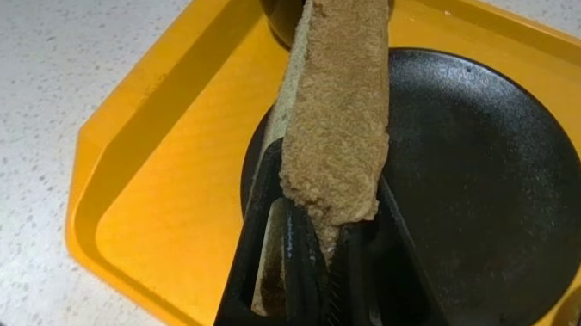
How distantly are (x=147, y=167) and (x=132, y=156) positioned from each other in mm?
13

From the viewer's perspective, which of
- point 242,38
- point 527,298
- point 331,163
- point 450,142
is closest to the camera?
point 331,163

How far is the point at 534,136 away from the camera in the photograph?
348 mm

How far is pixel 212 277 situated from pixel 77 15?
0.249m

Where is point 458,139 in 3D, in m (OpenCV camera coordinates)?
(0.105, -0.014, 0.357)

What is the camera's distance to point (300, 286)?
89 mm

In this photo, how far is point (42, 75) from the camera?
41.5cm

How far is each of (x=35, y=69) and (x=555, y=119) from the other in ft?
1.204

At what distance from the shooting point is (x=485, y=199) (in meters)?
0.339

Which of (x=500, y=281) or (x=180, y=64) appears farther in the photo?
(x=180, y=64)

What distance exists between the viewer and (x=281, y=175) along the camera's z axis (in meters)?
0.093

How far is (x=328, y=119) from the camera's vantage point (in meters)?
0.099

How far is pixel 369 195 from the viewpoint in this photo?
0.093 meters

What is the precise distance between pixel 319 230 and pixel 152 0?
39.5 cm

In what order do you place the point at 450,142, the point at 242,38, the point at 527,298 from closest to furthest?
1. the point at 527,298
2. the point at 450,142
3. the point at 242,38

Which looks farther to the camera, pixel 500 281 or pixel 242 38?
pixel 242 38

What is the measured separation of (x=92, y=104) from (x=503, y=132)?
0.927ft

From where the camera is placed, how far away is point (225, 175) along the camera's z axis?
1.204ft

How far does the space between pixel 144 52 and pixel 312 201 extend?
360 mm

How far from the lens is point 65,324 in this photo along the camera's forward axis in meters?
0.327

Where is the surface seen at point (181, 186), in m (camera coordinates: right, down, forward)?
(-0.073, 0.016, 0.365)

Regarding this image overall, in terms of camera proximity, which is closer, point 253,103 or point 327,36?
point 327,36

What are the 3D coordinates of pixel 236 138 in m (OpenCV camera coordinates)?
(-0.038, -0.016, 0.380)
